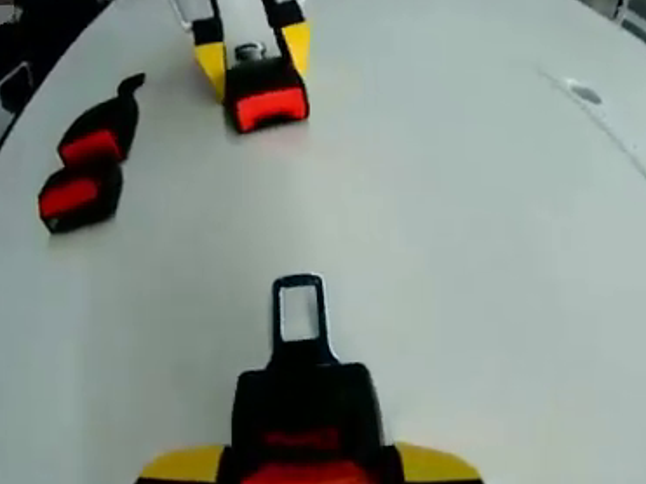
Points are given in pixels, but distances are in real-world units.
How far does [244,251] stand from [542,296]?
5.76 inches

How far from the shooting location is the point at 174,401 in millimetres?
131

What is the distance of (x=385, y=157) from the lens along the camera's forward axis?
0.21 m

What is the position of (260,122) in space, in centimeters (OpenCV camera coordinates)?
(-3.9, -7.8, 22.7)

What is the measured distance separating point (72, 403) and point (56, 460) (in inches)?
1.17

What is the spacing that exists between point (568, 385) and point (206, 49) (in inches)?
11.49

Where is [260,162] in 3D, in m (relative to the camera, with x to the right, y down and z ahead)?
(-0.036, -0.048, 0.214)

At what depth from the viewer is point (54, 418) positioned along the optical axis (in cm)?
12.3

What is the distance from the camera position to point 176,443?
0.394 feet

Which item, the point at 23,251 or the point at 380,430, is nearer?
the point at 380,430

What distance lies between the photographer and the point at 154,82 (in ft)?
1.00

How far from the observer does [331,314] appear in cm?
15.3

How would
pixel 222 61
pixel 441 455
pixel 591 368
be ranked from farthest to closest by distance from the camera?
pixel 222 61, pixel 591 368, pixel 441 455

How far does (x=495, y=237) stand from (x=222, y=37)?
0.22m

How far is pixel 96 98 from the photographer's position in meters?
0.30

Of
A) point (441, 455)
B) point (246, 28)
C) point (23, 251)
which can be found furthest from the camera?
point (246, 28)

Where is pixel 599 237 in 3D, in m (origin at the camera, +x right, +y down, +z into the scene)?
(0.165, -0.009, 0.174)

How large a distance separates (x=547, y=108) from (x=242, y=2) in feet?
1.42

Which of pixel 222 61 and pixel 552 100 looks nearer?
pixel 222 61

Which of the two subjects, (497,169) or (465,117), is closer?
(497,169)

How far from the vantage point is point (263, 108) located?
0.717 ft

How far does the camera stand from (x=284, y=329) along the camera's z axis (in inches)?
5.78

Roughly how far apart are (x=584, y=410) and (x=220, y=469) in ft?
0.49
